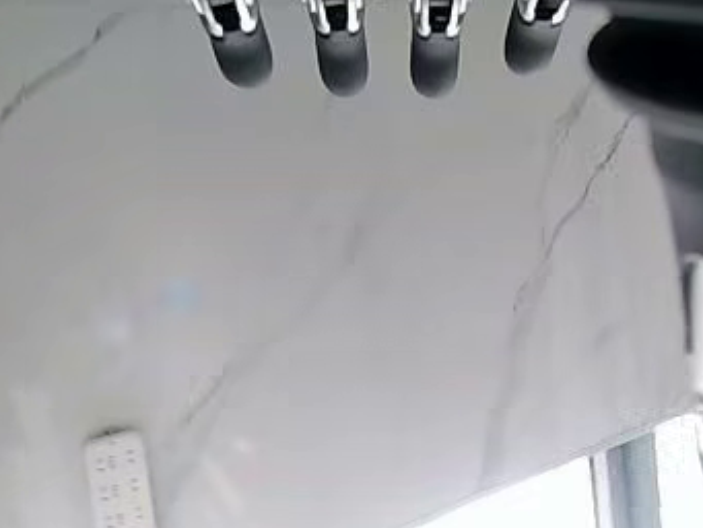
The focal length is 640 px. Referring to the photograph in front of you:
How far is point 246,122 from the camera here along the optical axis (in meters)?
0.919

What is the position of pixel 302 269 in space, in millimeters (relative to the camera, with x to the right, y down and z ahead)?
(-70, 8, 942)

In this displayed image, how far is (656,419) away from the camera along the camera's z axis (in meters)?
1.197

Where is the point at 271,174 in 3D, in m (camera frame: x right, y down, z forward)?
(-0.111, -0.126, 0.929)

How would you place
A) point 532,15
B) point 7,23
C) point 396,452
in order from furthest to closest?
point 396,452 → point 7,23 → point 532,15

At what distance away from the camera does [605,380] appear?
1147mm

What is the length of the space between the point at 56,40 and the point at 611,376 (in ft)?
3.333

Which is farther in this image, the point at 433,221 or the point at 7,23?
the point at 433,221

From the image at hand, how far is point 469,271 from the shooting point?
41.07 inches

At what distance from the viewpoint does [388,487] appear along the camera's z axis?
985 mm

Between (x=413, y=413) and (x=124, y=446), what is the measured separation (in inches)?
16.09

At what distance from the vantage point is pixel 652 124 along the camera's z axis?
8.3 centimetres

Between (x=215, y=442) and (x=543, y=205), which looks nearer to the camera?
(x=215, y=442)

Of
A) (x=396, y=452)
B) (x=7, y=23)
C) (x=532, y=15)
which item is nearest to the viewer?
(x=532, y=15)

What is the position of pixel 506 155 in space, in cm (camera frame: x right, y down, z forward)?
(26.2, -18.4, 107.3)

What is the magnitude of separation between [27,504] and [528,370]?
74.5 centimetres

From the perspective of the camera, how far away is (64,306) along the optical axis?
83.4 centimetres

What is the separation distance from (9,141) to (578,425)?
0.967 metres

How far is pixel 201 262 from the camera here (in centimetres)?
89.2

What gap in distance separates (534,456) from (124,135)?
32.03 inches

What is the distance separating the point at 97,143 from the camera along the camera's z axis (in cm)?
85.2

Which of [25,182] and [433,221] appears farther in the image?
[433,221]

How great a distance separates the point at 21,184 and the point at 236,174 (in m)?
0.248
